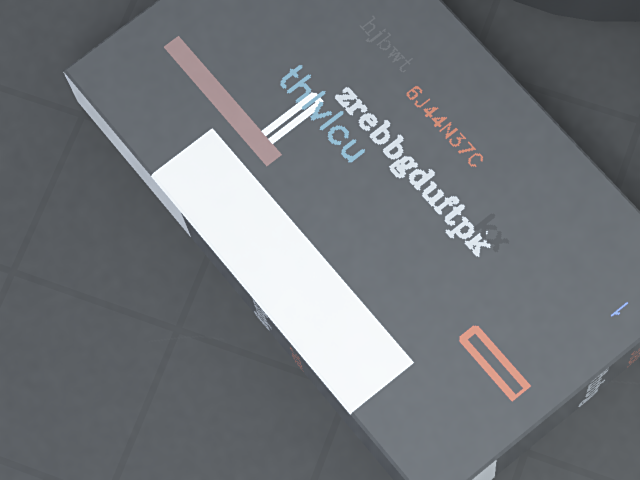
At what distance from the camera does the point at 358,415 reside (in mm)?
462

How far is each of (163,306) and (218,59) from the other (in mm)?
68

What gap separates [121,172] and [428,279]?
0.10 m

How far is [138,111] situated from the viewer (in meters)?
0.49

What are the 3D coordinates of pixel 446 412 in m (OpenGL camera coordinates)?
(0.032, -0.043, -0.461)

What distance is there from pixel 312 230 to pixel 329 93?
0.128 ft

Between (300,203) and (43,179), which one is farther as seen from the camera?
(43,179)

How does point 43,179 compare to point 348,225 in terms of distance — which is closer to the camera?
point 348,225

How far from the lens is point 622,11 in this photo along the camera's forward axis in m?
0.51

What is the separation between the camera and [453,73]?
1.611ft

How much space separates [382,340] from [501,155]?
59mm

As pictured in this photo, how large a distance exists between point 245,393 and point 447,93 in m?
0.10

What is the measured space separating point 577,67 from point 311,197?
8.9cm

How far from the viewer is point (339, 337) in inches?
18.48

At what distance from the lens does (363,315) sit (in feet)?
1.54

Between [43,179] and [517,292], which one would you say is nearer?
[517,292]

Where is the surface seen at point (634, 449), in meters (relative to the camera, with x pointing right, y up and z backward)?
(0.082, -0.054, -0.478)

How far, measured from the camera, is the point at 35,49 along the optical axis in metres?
0.53

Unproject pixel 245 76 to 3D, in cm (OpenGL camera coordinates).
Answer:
(-2.0, 4.4, -49.5)

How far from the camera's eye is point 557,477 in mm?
477

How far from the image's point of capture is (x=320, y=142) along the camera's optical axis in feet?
1.60
